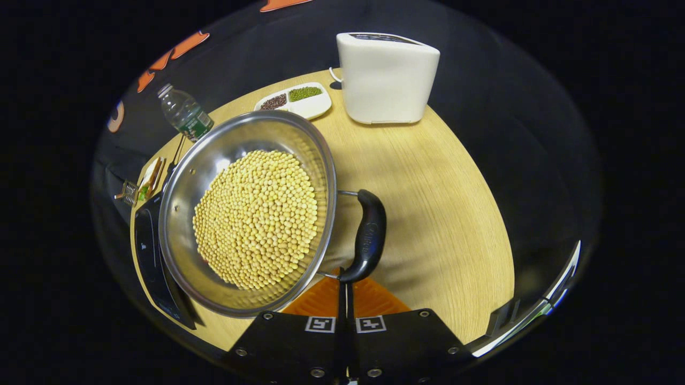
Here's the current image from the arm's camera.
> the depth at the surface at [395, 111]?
0.208 meters.
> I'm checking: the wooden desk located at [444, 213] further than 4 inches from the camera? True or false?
True.
